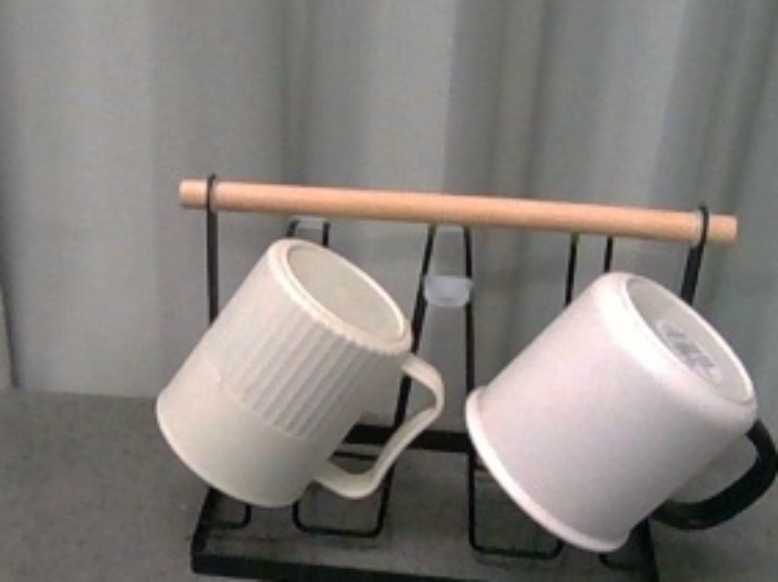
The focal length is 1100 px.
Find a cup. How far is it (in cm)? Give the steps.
Pixel: (307, 340)
Opposite edges: (226, 494), (385, 290)
Size in pixels = sqrt((385 - 226)^2 + (494 - 290)^2) = 259 px
Actual size ≈ 11.6 cm
Distance = focal length * actual size / size in pixels = 1100 * 11.6 / 259 = 49.3 cm
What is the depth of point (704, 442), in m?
0.43
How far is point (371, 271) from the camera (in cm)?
55.2
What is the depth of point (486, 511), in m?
0.58
